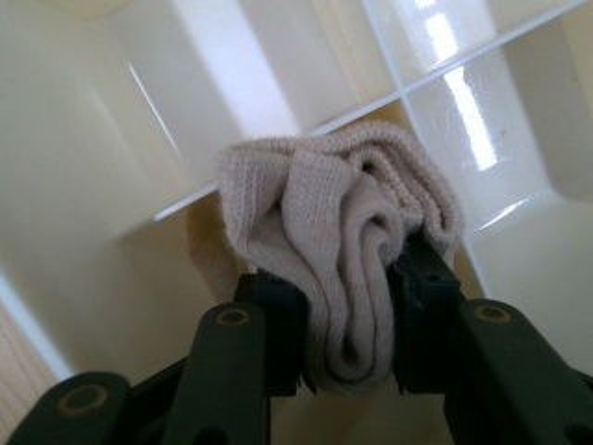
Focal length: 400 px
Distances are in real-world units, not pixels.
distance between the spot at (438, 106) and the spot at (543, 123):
3.4 cm
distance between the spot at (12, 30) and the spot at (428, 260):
9.5 cm
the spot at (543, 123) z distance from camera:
12.4 cm
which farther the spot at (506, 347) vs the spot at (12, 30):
the spot at (12, 30)
